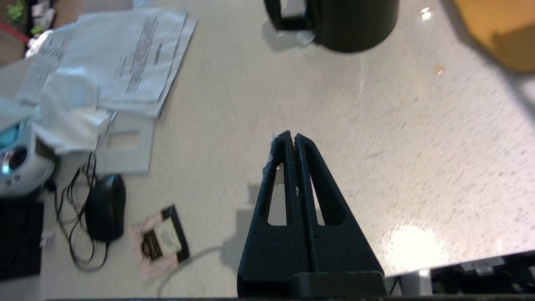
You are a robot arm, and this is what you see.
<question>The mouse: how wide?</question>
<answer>Roughly 2.7 inches.</answer>
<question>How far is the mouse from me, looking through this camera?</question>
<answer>Roughly 18.2 inches.</answer>
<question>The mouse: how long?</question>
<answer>Roughly 4.6 inches.</answer>
